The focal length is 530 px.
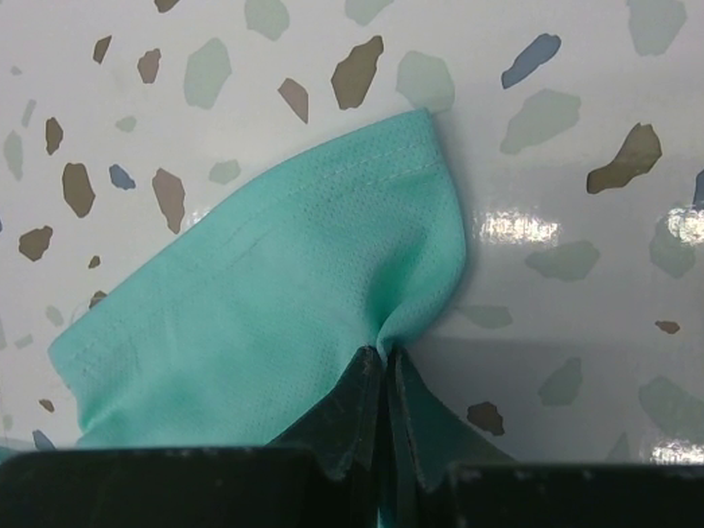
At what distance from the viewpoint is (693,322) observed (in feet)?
0.395

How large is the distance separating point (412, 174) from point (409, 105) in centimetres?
1.9

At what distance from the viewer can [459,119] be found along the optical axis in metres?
0.138

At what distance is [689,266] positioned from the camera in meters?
0.120

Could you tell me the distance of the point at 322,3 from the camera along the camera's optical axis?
0.150 m

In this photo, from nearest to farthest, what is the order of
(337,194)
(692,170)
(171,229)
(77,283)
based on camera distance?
1. (692,170)
2. (337,194)
3. (171,229)
4. (77,283)

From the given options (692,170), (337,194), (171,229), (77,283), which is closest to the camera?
(692,170)

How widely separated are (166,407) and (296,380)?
0.054 metres

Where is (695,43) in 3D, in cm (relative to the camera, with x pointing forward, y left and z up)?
(11.6, -7.7, 5.0)

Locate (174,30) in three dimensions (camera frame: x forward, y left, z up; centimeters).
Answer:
(17.1, 5.4, 7.2)

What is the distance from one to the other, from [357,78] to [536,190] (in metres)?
0.058

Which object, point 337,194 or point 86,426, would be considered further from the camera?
point 86,426

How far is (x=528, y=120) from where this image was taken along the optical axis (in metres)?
0.132

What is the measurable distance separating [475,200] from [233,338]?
8.7 centimetres

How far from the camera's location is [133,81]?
0.179 meters

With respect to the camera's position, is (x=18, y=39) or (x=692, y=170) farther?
(x=18, y=39)

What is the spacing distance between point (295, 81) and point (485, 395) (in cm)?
10.4

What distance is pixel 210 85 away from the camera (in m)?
0.168

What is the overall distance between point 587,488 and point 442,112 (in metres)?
0.122

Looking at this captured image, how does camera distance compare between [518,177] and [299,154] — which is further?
[299,154]

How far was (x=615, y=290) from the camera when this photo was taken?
0.416 feet

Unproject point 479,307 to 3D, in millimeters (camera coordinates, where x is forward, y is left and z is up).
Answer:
(141, -35, -12)

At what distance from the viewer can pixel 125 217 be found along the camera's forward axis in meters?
0.187
